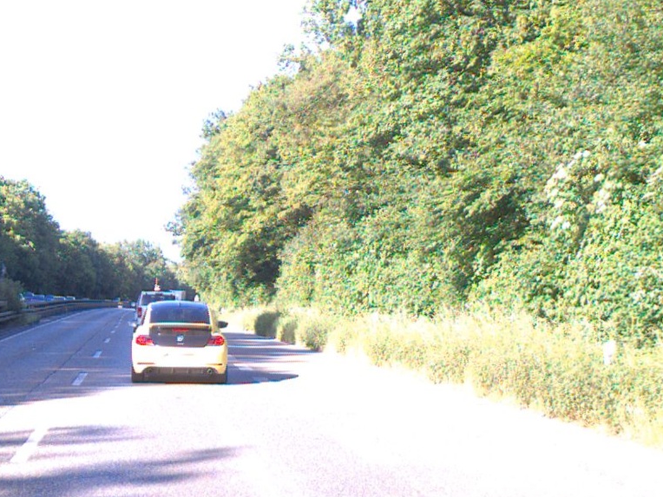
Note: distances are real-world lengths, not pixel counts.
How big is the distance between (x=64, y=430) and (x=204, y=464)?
12.0ft

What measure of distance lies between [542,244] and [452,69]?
33.9ft

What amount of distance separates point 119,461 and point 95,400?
25.8 feet

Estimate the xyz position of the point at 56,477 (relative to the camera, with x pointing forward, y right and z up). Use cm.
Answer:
(1180, -235, -187)

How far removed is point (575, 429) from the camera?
17.9m

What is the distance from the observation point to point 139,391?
23.2 metres

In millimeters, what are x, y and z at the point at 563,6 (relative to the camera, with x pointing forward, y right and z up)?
(36230, 5775, 5784)

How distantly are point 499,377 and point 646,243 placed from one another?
3.36m

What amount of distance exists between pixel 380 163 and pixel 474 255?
1346cm

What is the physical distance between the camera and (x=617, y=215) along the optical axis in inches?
1049

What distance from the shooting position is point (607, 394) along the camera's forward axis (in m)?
18.1

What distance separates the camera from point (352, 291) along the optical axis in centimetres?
5524

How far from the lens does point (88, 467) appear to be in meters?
12.7

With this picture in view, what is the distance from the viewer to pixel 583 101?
1298 inches

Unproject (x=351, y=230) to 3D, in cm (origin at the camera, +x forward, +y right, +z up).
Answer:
(5431, 75, 66)

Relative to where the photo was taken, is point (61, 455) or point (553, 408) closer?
point (61, 455)

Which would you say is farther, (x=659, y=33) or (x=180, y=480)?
(x=659, y=33)

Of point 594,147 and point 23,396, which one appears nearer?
point 23,396

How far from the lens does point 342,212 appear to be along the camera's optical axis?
2409 inches

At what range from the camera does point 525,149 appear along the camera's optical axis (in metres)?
29.5

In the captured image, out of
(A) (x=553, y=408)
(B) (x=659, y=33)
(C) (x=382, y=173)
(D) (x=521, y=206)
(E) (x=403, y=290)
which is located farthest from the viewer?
(C) (x=382, y=173)

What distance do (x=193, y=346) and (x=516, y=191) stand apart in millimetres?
13220

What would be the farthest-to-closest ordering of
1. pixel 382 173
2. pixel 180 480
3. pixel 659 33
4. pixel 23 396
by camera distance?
pixel 382 173
pixel 659 33
pixel 23 396
pixel 180 480
